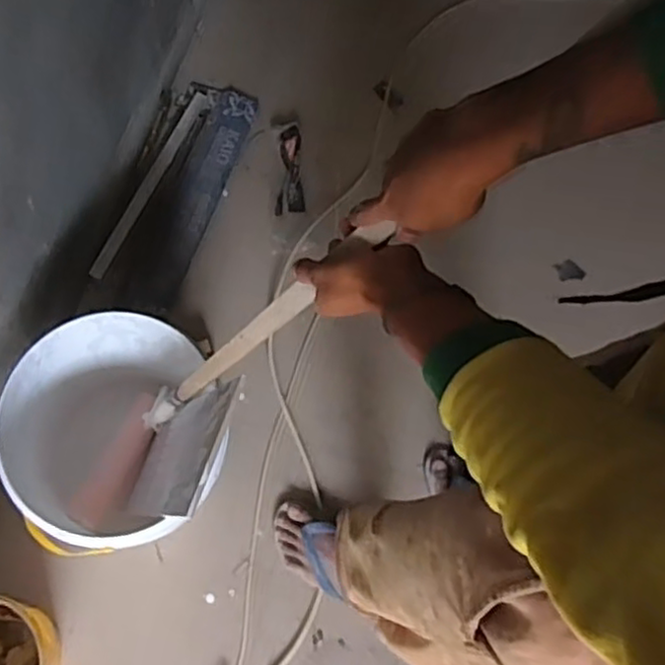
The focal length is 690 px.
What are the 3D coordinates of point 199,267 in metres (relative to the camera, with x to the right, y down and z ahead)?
(-0.272, -0.134, 1.361)

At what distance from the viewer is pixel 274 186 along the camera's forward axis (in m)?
1.446

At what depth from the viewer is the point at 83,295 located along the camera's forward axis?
1.272m

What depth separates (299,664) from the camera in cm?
116.7

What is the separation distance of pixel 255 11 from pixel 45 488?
1253 millimetres

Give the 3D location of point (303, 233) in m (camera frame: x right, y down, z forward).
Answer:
(-0.066, -0.208, 1.404)

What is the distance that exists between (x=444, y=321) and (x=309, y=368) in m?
0.818

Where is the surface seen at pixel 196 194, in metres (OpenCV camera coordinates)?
(-0.292, -0.296, 1.417)

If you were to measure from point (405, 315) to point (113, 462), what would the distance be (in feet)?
2.531

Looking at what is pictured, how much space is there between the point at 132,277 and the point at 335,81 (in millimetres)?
821

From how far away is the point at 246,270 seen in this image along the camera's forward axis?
4.474 feet

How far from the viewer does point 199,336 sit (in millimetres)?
1265

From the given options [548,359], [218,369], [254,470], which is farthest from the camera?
[254,470]

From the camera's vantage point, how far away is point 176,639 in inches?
44.98

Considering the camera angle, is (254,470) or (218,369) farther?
(254,470)

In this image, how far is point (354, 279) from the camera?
54.4 cm

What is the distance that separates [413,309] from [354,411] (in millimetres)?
807

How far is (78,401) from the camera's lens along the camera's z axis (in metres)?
1.110

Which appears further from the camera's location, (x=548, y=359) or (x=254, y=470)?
(x=254, y=470)

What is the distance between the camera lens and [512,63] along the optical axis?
1.858m

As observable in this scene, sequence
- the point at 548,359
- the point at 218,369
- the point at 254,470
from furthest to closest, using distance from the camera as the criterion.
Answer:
the point at 254,470
the point at 218,369
the point at 548,359

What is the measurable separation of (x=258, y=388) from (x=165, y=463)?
318 mm
